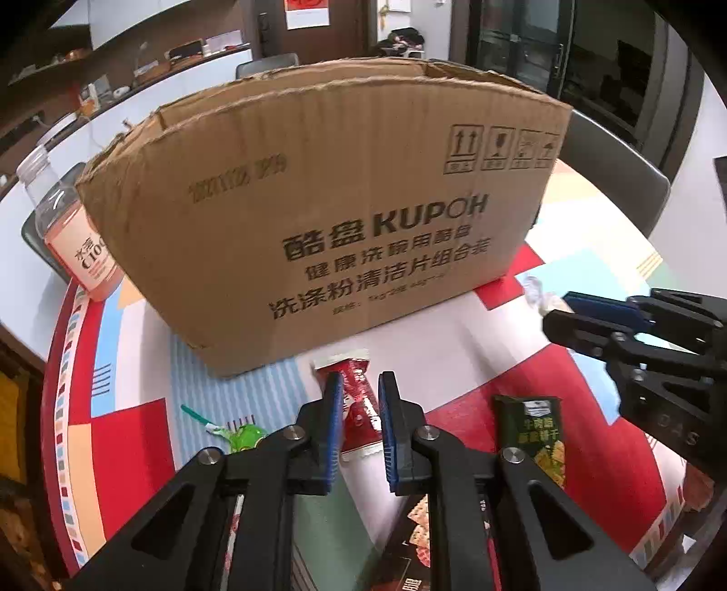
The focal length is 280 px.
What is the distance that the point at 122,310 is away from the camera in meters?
0.208

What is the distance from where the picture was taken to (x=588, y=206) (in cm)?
29.5

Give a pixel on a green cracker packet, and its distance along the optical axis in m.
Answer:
[535,427], 0.135 m

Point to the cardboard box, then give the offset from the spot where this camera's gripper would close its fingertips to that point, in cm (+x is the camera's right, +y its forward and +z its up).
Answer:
(317,218), offset (-1.6, -3.0, 6.9)

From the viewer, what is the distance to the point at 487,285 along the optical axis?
21.2 centimetres

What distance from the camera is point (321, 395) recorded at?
0.167 m

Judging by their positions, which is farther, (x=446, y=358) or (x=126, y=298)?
(x=126, y=298)

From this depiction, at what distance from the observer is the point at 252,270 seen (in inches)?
4.22

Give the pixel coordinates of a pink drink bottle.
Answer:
(68, 227)

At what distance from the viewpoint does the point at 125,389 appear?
163 millimetres

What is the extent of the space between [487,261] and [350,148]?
0.429 ft

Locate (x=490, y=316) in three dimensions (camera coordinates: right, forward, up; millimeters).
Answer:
(99, 195, -5)

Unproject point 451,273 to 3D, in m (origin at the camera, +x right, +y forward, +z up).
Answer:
(0.057, 0.168, 0.022)

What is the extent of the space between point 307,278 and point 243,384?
0.313 ft

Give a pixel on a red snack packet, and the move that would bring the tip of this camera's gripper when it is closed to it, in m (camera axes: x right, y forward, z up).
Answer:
(358, 409), offset (-0.001, 0.016, -0.020)

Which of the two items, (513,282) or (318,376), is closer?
(318,376)

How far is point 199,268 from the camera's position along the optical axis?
0.095m

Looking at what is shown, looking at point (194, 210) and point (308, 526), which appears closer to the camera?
point (194, 210)

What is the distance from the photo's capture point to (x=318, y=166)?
0.083m

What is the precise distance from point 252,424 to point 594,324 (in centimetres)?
19.7
